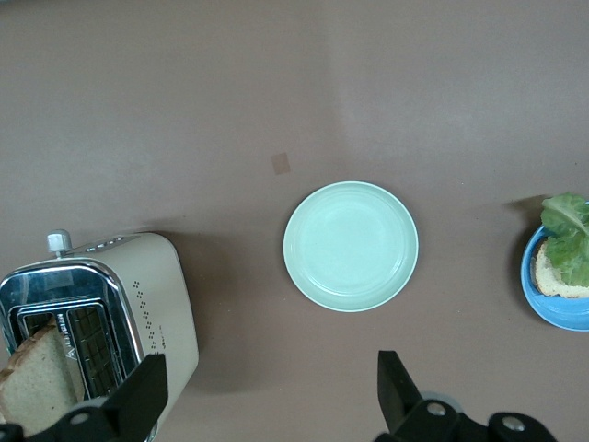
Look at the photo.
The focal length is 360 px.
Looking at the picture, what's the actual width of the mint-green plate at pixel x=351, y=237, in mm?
I'd estimate 200 mm.
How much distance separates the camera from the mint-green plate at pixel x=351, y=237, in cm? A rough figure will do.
It's about 54 cm away.
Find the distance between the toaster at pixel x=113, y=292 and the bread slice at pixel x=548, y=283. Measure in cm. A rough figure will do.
Roughly 60 cm.
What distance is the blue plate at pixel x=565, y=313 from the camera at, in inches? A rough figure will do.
21 in from the camera.
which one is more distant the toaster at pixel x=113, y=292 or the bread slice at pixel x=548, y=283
Farther: the bread slice
